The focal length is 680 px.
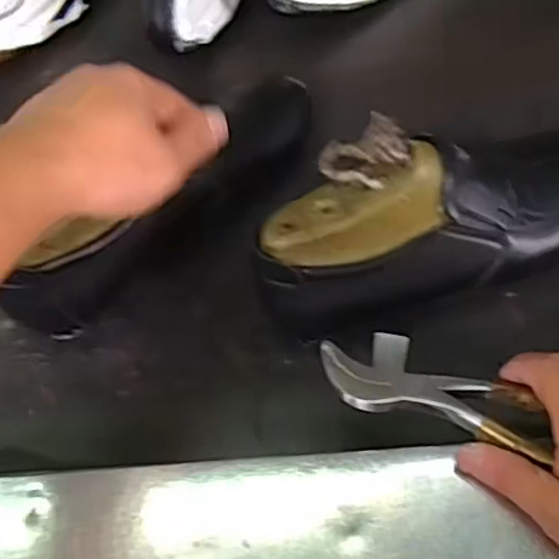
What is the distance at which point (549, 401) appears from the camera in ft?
1.033

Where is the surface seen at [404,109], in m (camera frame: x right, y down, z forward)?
(0.109, -0.143, 0.592)

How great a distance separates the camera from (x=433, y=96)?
0.599 meters

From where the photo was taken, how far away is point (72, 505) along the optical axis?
0.367 metres

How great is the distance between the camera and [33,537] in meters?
0.362

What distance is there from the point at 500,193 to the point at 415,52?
253 millimetres

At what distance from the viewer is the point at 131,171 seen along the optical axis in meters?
0.350

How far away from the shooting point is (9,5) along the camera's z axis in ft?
2.063

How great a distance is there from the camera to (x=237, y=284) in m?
0.462

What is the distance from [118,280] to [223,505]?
20.1cm

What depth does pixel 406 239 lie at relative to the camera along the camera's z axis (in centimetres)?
41.7

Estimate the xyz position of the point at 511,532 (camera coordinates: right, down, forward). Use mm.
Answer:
(119, 130, 327)

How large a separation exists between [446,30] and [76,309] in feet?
1.357

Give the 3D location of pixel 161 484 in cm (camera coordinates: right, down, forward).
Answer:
(-6.2, 11.1, 36.4)

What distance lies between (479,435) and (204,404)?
0.174 m

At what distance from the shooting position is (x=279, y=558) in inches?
13.12
